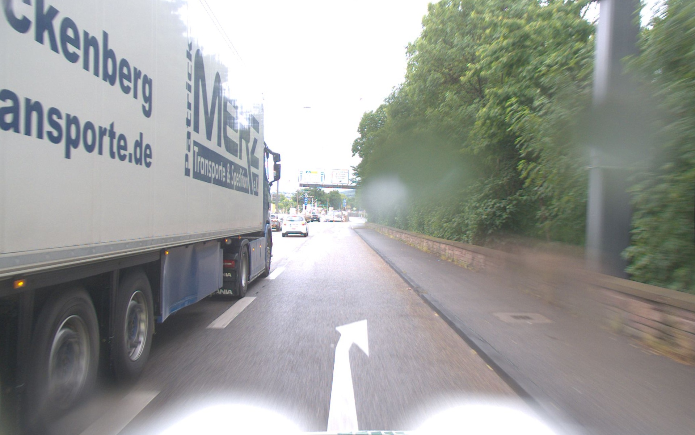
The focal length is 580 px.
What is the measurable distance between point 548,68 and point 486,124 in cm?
321

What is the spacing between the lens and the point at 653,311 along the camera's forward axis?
6.90 metres

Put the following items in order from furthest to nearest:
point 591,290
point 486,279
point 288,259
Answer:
point 288,259, point 486,279, point 591,290

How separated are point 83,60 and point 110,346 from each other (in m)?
2.12

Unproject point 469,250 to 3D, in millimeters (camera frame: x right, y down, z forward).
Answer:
(3318, 998, 16679)

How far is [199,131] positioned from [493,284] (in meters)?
7.56

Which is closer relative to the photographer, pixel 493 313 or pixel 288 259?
pixel 493 313

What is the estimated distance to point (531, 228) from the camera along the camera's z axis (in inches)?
675

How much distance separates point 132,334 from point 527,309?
6.33 m

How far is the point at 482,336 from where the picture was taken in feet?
23.6

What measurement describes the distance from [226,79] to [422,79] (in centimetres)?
1409

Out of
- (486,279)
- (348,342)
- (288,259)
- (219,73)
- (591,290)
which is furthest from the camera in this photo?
(288,259)

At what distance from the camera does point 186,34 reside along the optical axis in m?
6.15

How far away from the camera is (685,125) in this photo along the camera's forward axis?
22.0 feet

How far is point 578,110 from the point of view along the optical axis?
13.2m

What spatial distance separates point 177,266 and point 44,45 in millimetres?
3346

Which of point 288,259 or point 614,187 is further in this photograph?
point 288,259

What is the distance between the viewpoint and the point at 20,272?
3002 mm

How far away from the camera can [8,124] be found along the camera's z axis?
112 inches

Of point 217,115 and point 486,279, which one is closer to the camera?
point 217,115

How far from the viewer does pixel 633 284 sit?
728 centimetres

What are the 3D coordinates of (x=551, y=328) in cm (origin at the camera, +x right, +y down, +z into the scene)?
(257, 141, 755)

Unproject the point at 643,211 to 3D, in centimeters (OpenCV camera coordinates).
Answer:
(380, -3, 764)
